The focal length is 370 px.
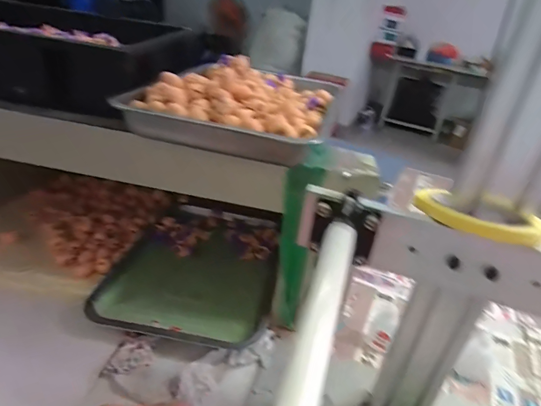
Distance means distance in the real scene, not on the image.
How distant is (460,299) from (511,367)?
1.106 ft

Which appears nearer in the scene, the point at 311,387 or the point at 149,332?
the point at 311,387

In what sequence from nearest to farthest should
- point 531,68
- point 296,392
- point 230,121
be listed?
point 296,392 < point 531,68 < point 230,121

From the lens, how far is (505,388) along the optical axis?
51.5cm

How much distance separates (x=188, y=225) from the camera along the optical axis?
2.457 feet

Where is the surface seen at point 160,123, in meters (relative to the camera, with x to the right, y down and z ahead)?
(-0.129, -0.093, 0.432)

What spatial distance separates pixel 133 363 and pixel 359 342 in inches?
12.94

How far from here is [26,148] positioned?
514mm

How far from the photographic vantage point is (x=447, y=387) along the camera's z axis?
1.632 feet

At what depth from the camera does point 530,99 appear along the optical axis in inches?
9.80

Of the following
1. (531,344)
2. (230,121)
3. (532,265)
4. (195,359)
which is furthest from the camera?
(531,344)

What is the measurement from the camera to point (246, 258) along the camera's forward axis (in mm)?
677

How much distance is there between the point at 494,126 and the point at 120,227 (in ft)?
2.107

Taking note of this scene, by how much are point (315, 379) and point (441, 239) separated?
0.180 metres

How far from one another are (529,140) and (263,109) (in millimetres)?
268

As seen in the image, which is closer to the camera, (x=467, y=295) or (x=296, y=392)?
(x=296, y=392)

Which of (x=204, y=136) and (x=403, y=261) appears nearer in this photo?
(x=403, y=261)

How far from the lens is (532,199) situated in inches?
10.97

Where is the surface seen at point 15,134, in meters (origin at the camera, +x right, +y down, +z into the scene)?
(-0.351, -0.094, 0.517)

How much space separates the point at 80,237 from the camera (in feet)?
2.255

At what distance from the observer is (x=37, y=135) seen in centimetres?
50.5

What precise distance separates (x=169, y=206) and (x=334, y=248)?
601mm

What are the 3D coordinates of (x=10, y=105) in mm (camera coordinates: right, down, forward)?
(-358, -134, 517)
